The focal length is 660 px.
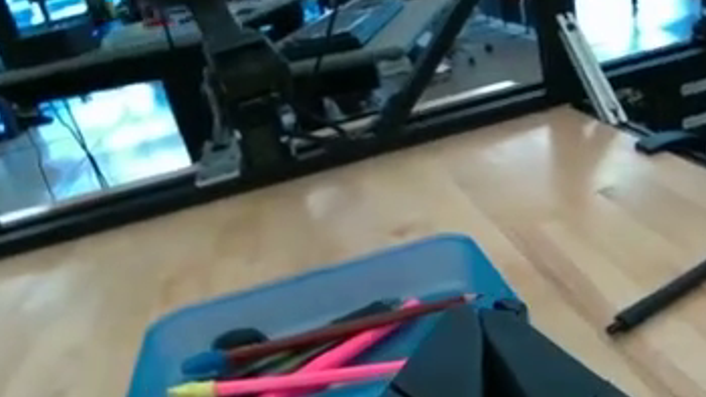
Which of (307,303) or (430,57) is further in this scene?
(430,57)

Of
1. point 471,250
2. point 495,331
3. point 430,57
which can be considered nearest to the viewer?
point 495,331

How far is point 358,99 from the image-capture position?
104.6cm

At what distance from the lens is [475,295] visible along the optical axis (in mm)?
417

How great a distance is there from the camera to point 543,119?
0.72 meters

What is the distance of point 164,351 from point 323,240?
196mm

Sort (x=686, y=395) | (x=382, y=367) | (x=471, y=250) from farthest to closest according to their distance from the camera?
1. (x=471, y=250)
2. (x=382, y=367)
3. (x=686, y=395)

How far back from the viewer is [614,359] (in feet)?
1.11

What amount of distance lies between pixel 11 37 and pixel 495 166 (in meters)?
1.00

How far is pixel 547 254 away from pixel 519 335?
38.5 centimetres

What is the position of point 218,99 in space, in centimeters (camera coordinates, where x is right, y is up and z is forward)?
(-14.5, 10.8, 73.5)

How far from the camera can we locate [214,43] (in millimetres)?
710

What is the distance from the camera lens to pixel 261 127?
0.75m

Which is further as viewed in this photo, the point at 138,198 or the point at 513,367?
the point at 138,198

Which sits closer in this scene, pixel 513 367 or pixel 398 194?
pixel 513 367

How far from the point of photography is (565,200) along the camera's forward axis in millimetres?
527

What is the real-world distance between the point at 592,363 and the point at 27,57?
120.9 cm

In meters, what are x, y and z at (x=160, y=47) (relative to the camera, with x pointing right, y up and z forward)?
(-0.325, 0.258, 1.152)

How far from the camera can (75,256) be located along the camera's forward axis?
71.3cm

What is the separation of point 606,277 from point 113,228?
1.840ft

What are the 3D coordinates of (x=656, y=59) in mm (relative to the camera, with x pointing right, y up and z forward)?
(364, 167, 754)

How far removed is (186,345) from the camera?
0.43 metres

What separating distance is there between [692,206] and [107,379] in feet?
1.43
